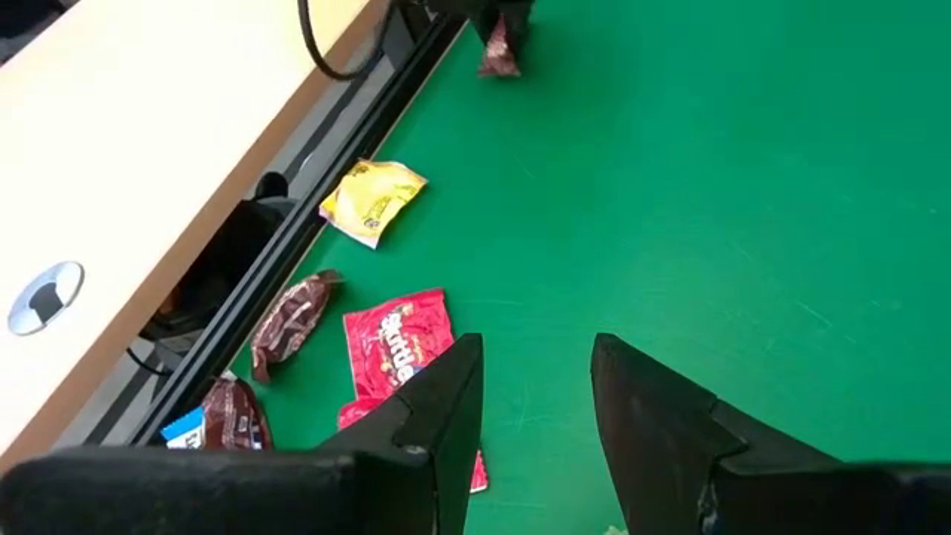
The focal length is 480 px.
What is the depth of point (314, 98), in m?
0.509
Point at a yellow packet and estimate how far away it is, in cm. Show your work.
Pixel: (378, 187)
Endpoints: (343, 231), (396, 164)
Size in pixels = √((396 − 343)² + (231 − 164)²) = 85 px
Real size ≈ 7.1 cm
Depth = focal length × real size ÷ size in pixels = 480 × 7.1 ÷ 85 = 40.1 cm
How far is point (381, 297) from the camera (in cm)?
34.6
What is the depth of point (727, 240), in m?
0.291
